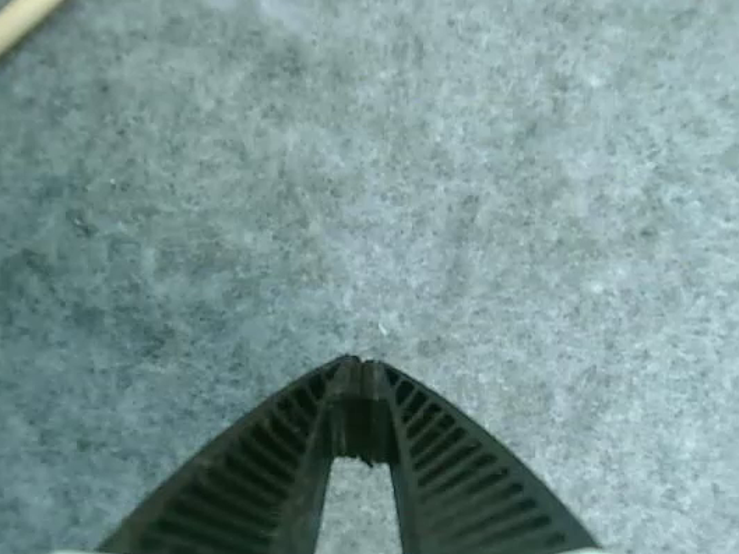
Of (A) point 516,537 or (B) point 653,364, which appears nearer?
(A) point 516,537

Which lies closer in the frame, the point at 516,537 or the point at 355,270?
the point at 516,537

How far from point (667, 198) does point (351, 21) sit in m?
0.08

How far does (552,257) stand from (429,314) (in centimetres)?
3.1

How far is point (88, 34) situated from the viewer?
0.14 metres

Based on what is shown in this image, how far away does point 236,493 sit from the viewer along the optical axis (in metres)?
0.09

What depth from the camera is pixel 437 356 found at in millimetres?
138

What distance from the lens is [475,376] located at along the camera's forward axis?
0.453ft

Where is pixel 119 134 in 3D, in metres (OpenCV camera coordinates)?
(-0.053, -0.030, 0.136)

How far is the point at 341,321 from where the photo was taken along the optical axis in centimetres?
13.7

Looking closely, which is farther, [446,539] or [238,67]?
[238,67]

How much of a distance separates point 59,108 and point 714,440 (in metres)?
0.16

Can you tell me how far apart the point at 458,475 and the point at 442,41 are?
9.7 cm

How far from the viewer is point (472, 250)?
14.0 cm

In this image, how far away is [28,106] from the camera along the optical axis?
0.14m

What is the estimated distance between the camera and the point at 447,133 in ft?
0.46

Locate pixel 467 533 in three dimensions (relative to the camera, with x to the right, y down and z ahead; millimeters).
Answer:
(13, 33, 82)

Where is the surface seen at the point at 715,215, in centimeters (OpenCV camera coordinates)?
(8.2, -1.4, 14.4)

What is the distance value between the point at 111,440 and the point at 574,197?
0.369 ft

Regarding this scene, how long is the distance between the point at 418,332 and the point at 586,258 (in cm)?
4.2

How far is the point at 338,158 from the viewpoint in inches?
5.47
